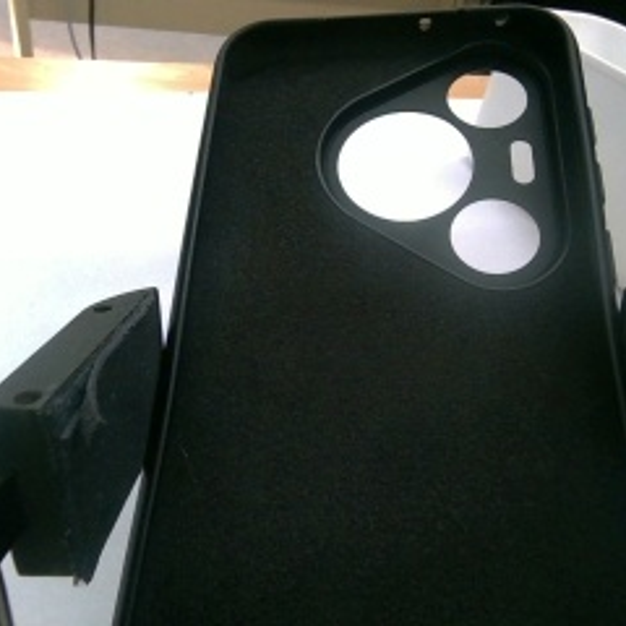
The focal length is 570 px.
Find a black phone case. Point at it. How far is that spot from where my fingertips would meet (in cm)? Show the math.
Where the fingertips would meet: at (379, 323), depth ≈ 11.2 cm
Black phone case: at (395, 468), depth ≈ 8.5 cm
Ahead = object depth - fingertip depth = 8.5 - 11.2 = -2.7 cm
Right of the fingertips ≈ 0.0 cm
Down from the fingertips ≈ 2.1 cm
Straight-line distance = √(ahead² + right² + down²) = √((-2.7)² + 0.0² + 2.1²) = 3.4 cm
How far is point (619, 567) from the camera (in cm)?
7.7
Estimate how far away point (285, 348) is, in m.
0.093
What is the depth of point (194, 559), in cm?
8.1
